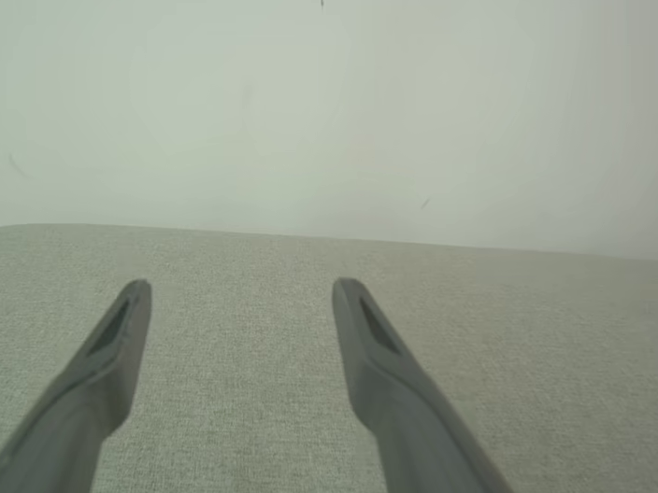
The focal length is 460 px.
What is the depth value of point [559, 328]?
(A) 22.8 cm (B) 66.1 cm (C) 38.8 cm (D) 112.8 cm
(C) 38.8 cm
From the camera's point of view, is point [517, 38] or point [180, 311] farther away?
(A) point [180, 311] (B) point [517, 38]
(B) point [517, 38]
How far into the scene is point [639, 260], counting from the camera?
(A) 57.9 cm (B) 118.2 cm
(A) 57.9 cm
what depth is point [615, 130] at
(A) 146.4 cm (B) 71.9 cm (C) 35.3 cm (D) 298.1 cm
(B) 71.9 cm
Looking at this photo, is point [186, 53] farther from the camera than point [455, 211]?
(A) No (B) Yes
(A) No
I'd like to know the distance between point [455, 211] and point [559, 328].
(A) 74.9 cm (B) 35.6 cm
(B) 35.6 cm
